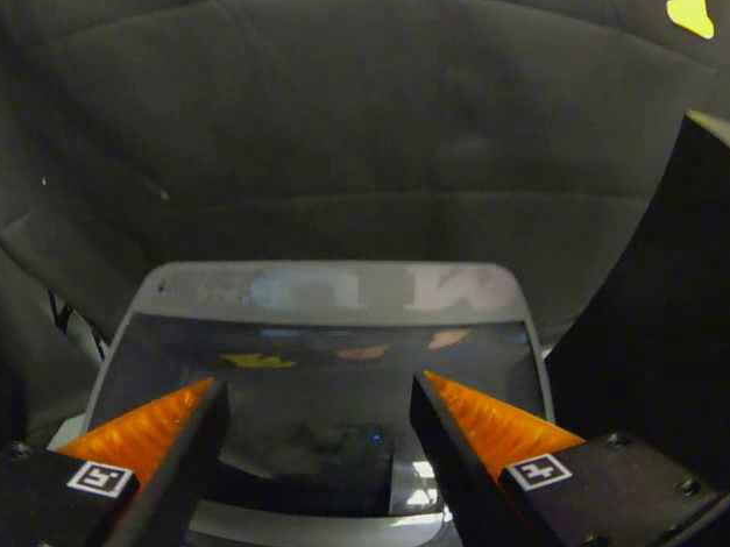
* **larger camera distance point (366, 235) or point (120, 89):** Point (366, 235).
* **point (567, 79) z distance from camera:** 0.349 m.
* **depth at point (137, 121):** 0.345 m.
* **depth to point (200, 157):** 0.393 m.
